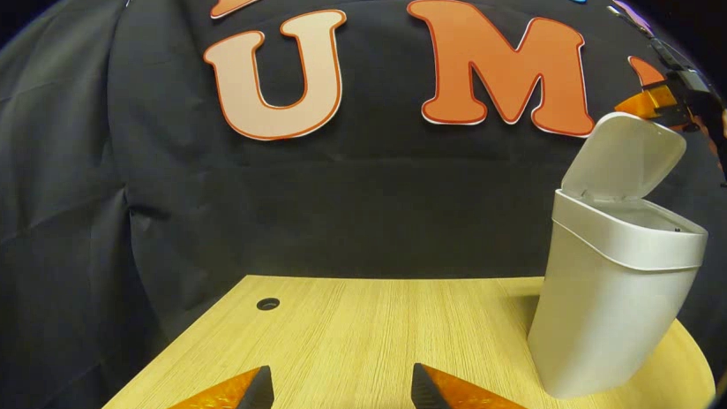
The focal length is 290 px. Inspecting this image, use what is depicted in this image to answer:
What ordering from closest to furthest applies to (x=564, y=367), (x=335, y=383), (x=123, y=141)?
(x=564, y=367)
(x=335, y=383)
(x=123, y=141)

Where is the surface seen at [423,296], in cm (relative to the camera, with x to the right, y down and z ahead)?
(13.1, 21.6, 55.8)

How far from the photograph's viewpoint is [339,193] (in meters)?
0.538

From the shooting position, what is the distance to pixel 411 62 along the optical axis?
1.404 feet

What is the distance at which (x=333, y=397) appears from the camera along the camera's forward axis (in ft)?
0.965

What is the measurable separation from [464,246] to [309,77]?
474 mm

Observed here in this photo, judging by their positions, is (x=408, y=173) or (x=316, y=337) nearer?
(x=316, y=337)

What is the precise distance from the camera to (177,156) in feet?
1.616

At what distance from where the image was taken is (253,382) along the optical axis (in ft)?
0.335

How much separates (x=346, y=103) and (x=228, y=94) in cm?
22.5

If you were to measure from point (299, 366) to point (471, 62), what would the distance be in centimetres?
64.0

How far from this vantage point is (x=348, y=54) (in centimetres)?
42.9

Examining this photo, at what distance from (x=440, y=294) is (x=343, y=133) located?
415mm

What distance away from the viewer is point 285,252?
1.978ft

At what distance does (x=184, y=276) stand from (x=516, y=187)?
0.771 metres

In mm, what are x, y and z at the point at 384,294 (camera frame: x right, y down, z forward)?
(47, 217, 575)

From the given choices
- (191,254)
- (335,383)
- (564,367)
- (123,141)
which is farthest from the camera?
(191,254)

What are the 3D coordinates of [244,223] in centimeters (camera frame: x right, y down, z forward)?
(-25.8, 4.2, 57.7)

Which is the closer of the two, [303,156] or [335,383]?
[335,383]

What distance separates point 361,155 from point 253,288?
0.434 metres

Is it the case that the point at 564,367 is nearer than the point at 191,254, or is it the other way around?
the point at 564,367

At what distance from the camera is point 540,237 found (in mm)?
527

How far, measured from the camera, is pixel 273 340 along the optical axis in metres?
0.426
